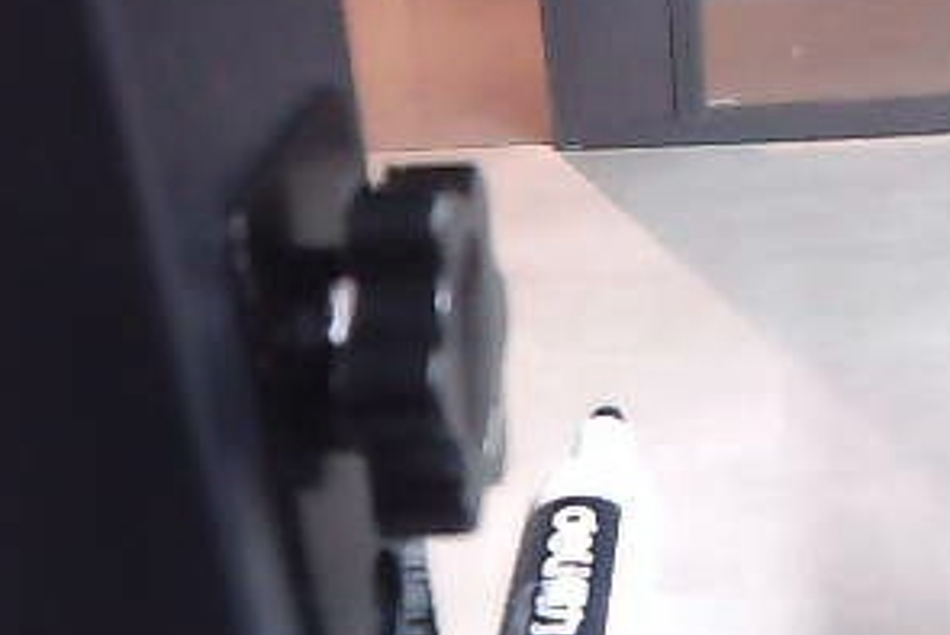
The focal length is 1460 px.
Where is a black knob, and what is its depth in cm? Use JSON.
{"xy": [417, 327], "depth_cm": 8.2}
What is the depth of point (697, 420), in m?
1.790
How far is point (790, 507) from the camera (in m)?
1.607
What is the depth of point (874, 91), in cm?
245.0
